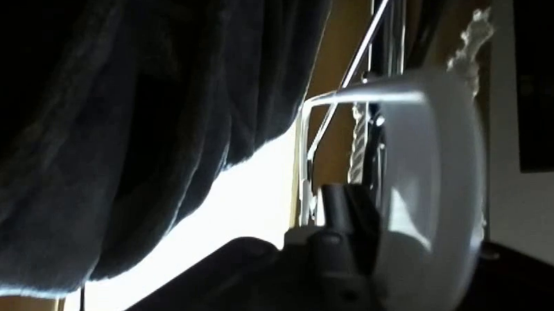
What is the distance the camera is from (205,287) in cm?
10.4

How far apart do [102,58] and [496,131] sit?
1.362 metres

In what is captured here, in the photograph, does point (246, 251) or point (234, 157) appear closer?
point (246, 251)

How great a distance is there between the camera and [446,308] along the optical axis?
95mm

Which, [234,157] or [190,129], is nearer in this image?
[190,129]

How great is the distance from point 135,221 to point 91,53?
0.087m

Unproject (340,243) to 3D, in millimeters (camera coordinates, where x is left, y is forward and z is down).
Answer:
(-15, 126, 22)

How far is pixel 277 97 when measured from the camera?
371 mm

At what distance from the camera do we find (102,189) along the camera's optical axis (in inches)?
8.68

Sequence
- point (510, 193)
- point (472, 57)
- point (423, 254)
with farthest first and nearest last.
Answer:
point (510, 193)
point (472, 57)
point (423, 254)

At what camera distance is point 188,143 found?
0.794 feet

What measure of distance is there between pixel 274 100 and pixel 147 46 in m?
0.126

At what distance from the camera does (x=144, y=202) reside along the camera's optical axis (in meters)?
0.244

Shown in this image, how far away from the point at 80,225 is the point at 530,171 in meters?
1.332

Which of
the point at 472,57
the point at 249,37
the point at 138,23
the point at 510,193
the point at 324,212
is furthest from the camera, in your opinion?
the point at 510,193

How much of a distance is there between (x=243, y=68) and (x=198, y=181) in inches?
2.93

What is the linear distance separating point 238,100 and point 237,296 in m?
0.208

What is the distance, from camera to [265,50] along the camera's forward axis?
347mm

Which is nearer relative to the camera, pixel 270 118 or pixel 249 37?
pixel 249 37

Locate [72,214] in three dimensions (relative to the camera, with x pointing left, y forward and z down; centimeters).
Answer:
(8.6, 20.9, 2.5)

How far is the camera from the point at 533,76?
1.385m

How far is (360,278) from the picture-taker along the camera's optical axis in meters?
0.105

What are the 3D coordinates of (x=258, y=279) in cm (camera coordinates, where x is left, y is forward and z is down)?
(0.4, 11.1, 2.7)
